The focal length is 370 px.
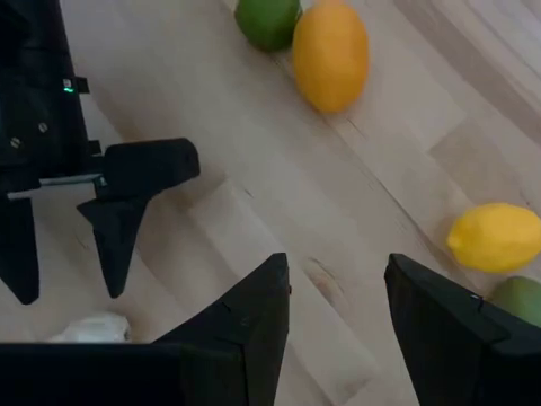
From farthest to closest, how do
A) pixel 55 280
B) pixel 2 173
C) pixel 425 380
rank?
pixel 55 280 → pixel 2 173 → pixel 425 380

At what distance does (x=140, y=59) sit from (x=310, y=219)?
7.77 inches

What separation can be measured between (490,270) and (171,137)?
0.848 feet

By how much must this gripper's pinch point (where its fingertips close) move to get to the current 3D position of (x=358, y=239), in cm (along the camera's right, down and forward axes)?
(4.6, 0.9, 17.0)

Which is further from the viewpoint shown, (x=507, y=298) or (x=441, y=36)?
(x=441, y=36)

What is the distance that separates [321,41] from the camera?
0.249 m

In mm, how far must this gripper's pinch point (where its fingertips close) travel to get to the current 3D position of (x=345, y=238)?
176

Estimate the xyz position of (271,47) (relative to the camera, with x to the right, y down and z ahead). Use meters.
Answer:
(0.001, -0.124, 0.295)

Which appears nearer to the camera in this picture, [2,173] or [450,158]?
[2,173]

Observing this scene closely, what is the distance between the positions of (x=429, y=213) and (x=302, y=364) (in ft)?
0.490

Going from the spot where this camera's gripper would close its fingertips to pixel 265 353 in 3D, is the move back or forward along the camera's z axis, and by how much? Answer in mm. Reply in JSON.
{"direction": "back", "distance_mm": 34}

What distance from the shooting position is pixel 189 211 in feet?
0.977

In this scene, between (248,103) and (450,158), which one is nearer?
(450,158)

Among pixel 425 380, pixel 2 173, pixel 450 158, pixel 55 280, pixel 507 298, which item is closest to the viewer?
pixel 425 380

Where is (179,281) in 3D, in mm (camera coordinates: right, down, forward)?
(-69, 60, 291)

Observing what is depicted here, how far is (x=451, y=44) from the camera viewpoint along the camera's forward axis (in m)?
0.290

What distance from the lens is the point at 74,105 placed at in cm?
23.0

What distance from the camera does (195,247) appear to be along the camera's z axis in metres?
0.293

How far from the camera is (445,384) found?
0.221 feet

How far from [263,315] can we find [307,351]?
22.3 centimetres

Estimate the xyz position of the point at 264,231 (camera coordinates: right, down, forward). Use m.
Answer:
(-0.004, 0.022, 0.288)

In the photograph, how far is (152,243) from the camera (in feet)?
0.977

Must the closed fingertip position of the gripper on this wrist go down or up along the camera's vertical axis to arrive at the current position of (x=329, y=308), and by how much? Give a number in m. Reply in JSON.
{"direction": "down", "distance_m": 0.060}

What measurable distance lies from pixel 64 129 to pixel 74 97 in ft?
0.076

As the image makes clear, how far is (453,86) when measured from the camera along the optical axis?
0.284 metres

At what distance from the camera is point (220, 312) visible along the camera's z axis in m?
0.070

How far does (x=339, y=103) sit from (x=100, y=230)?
18.0 centimetres
